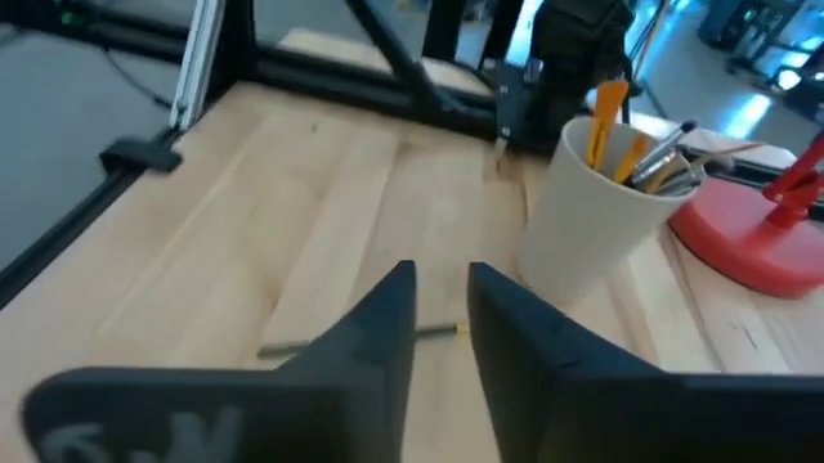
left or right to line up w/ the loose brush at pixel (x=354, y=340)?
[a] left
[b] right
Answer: a
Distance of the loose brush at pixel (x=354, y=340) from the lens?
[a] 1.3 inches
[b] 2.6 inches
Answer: b
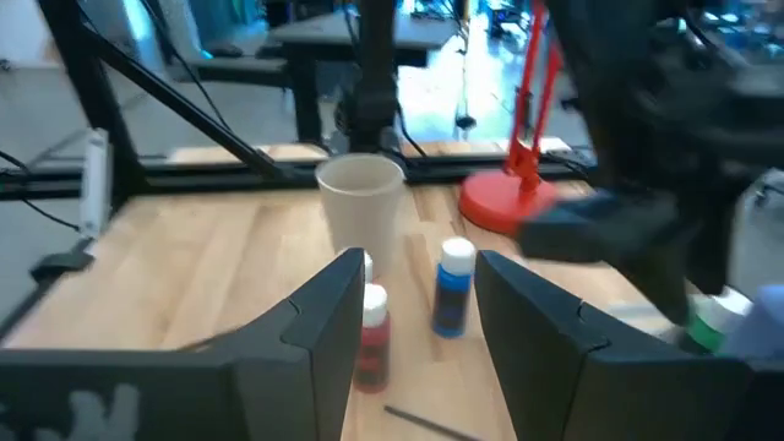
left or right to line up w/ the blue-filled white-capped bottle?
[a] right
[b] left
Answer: a
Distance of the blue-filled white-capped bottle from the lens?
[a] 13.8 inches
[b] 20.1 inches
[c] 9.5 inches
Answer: a
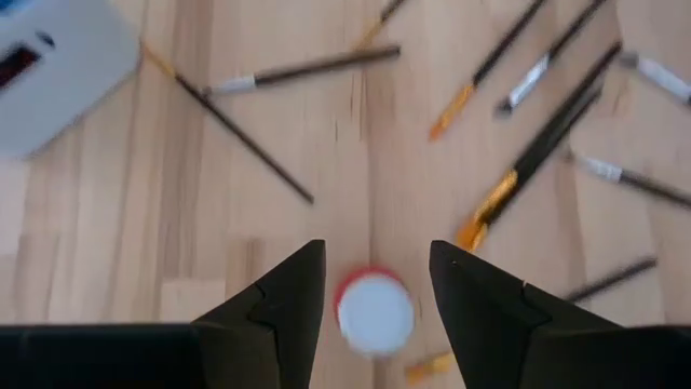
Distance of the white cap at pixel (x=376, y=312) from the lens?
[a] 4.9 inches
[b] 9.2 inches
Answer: a
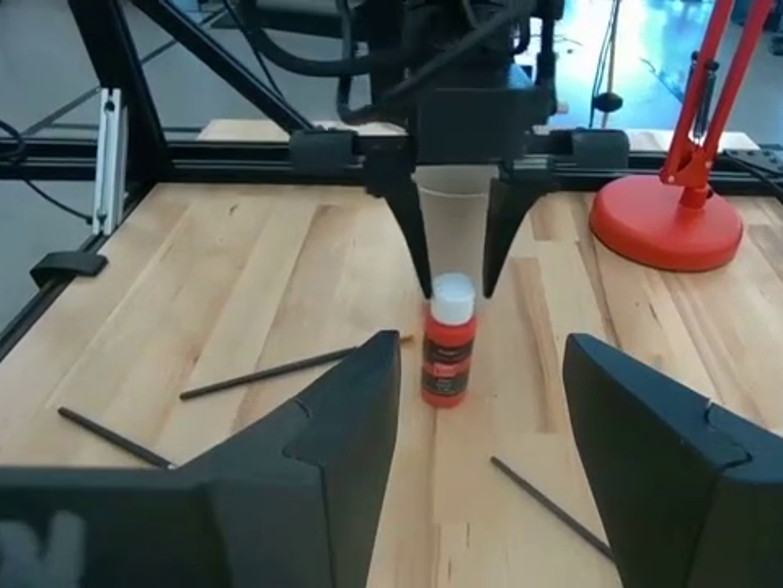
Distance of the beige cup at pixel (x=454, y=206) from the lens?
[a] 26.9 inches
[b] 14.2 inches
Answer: b
